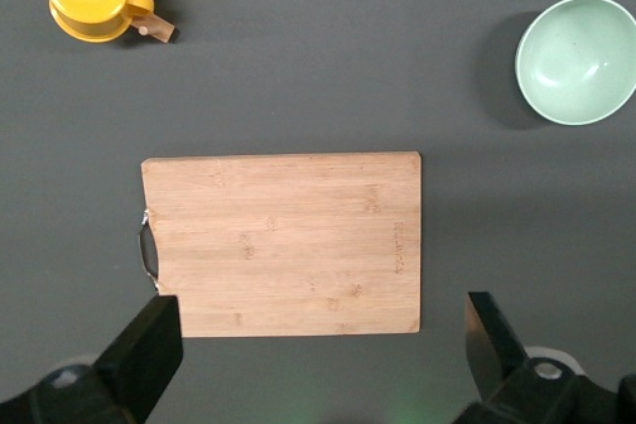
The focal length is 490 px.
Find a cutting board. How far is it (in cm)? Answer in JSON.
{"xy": [292, 242], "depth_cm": 59.4}
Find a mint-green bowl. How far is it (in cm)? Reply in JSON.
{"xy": [581, 53], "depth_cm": 54.3}
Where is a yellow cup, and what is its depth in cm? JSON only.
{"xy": [92, 3], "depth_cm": 44.3}
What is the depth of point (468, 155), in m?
0.582
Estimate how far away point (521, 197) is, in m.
0.594
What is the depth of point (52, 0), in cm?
43.2
